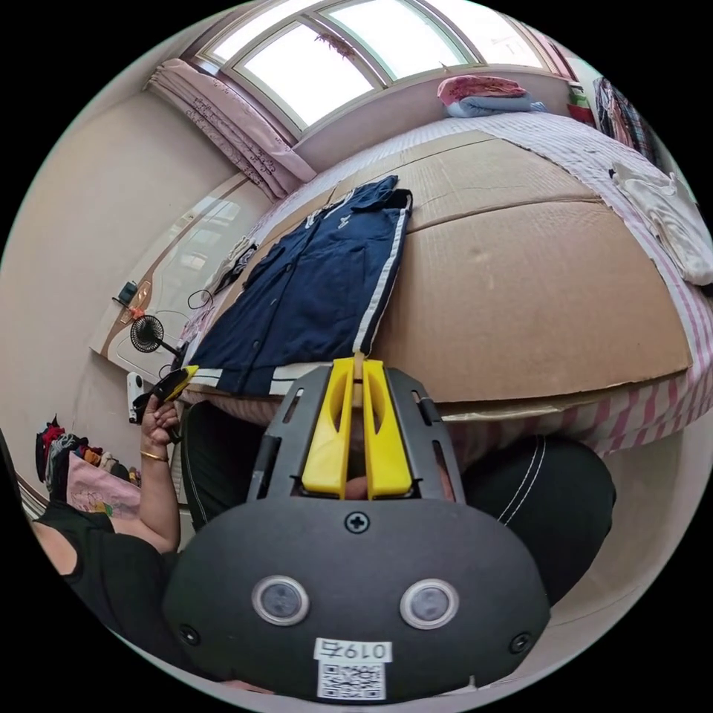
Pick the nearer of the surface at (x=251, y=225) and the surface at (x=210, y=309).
the surface at (x=210, y=309)

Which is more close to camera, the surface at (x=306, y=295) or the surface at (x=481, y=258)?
the surface at (x=481, y=258)

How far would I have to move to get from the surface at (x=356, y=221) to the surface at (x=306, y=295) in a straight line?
30.7 cm

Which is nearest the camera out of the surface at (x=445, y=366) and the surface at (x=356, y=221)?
the surface at (x=445, y=366)

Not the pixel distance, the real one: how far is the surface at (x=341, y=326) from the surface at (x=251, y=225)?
300.9 cm

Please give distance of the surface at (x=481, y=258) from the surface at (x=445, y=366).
20.0 cm

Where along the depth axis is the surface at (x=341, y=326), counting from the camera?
38.2 cm

